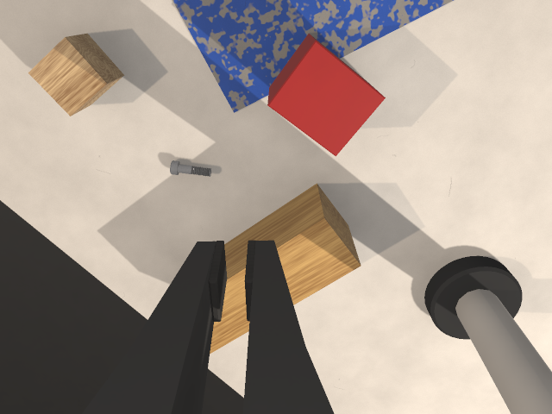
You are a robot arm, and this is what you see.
- the block seen at [302, 253] lateral side vs the fingertips: Right
- gripper advance to level with the block seen at [76, 72]: 0.23 metres
- the bolt ahead of fingertips along the approach axis: 0.26 metres
- the box seen at [323, 96] offset from gripper (L/R): Right by 0.04 metres
